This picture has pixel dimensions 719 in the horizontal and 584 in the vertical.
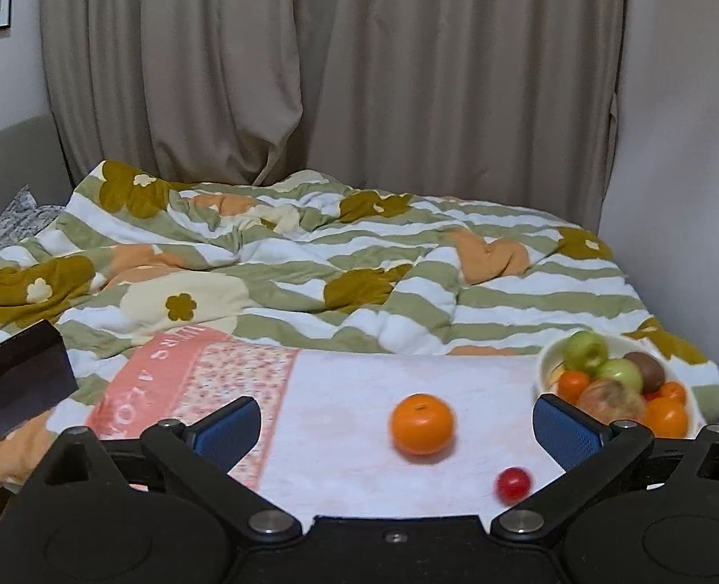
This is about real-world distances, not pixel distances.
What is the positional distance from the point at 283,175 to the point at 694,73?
1367 mm

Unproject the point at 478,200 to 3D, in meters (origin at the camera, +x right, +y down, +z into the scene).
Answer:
(0.442, -0.346, 1.526)

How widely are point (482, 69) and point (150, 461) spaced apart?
149.2 cm

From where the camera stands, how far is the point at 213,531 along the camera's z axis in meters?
0.057

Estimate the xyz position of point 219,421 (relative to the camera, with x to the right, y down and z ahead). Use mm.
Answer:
(-42, 38, 118)

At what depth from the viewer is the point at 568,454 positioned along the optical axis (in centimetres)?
10.6

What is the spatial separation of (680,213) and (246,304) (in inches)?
44.01

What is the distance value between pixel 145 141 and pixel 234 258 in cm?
78.1

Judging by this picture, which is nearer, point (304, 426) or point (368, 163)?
point (304, 426)

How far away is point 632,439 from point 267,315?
78.3 cm

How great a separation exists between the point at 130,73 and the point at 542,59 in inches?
57.47

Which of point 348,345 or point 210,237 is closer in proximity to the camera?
point 348,345

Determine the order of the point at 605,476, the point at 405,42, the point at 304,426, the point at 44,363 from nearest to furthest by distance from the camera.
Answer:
the point at 605,476 < the point at 304,426 < the point at 44,363 < the point at 405,42

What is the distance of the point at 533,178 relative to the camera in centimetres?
149.4

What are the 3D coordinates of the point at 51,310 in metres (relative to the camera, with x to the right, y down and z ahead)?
(-0.744, 0.038, 0.824)

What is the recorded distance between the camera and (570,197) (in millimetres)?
1462

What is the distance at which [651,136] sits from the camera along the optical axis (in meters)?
0.999

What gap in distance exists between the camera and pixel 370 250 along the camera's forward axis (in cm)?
104.1

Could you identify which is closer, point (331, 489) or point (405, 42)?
point (331, 489)

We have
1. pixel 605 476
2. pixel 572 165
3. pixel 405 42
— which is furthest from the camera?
pixel 572 165

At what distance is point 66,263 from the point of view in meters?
0.876

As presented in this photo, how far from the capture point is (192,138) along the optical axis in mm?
1339

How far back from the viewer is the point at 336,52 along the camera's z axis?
1.236 metres
